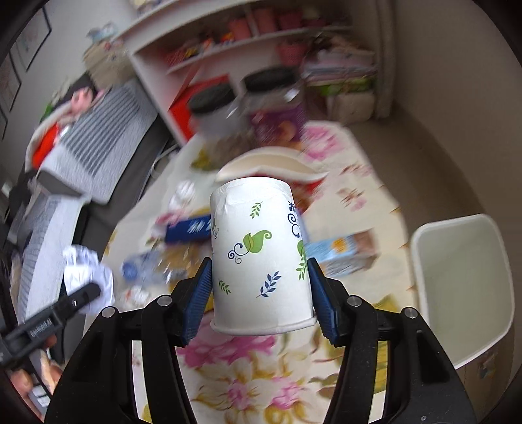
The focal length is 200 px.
Prompt: On the screen, which way vertically is the floral cloth at [281, 379] from the paper cup? Up or down?
[A] down [B] up
Response: A

Prompt: What depth direction, closer to the camera or farther from it, takes the paper cup to the floral cloth at [281, 379]?
[A] farther [B] closer
Response: A

Prompt: From what you can see, is the paper cup too wide to fit between fingers opened to 13 cm?
[A] Yes [B] No
Response: B

